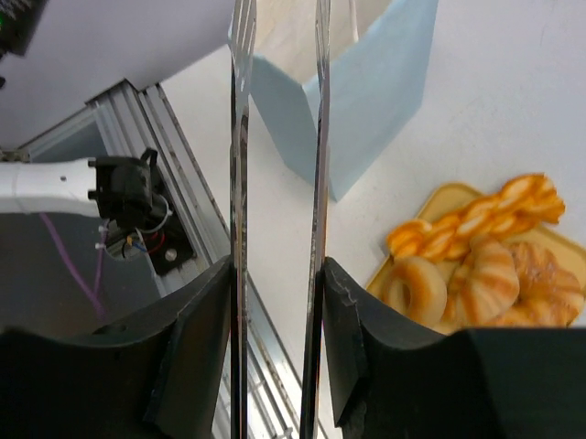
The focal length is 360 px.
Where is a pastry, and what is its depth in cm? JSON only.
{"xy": [416, 293], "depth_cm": 40.8}
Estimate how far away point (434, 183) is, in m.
0.52
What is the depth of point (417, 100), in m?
0.53
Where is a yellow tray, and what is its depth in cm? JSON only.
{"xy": [452, 196], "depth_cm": 50.5}
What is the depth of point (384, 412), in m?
0.06
